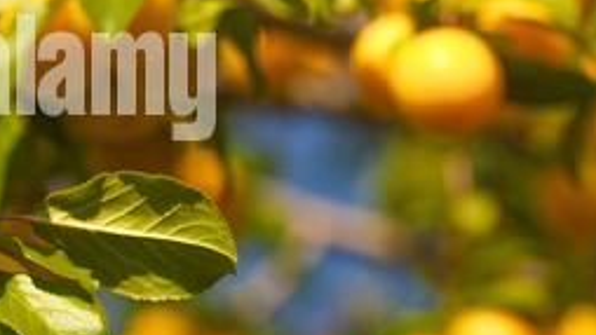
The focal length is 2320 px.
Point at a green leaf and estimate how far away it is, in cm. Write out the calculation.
Pixel: (141, 235)
Edges: (45, 207), (235, 258)
Span in the image = √((235 - 45)² + (258 - 207)²) = 197 px
Physical span ≈ 4.0 cm
Distance from the camera = focal length · physical span / span in the image = 2320 · 4.0 / 197 = 47.1 cm
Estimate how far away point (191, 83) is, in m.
0.626
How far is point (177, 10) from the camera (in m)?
0.619
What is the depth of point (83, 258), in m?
0.477
